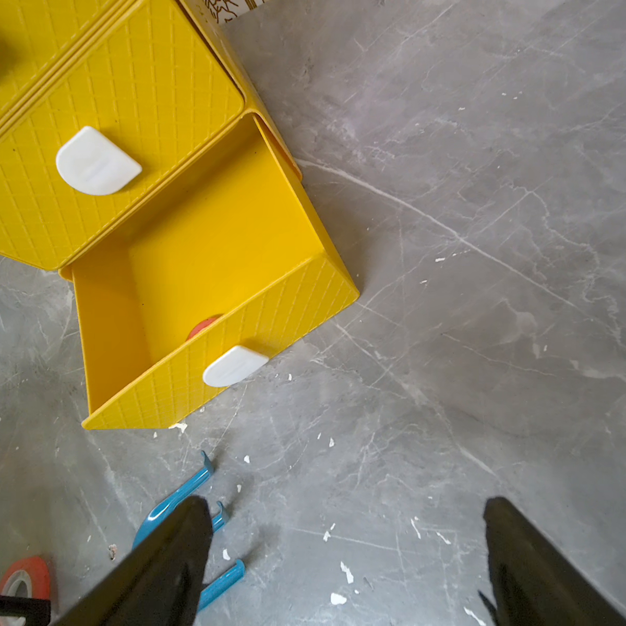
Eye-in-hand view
Input: From the wrist cam's point of view, where is the yellow plastic drawer at (146, 87) relative to the gripper's aim, horizontally and vertically? I need it in cm. Round it. Format: JSON Count left and up as positive.
Output: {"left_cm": 11, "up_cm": 11}
Input: How far from the camera would you say the yellow plastic drawer at (146, 87) is? I need it in cm. Round it. Format: JSON
Output: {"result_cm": 20}
Input: left shift needed to align gripper with the bottom drawer at (222, 251)? Format: JSON
Output: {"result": true}
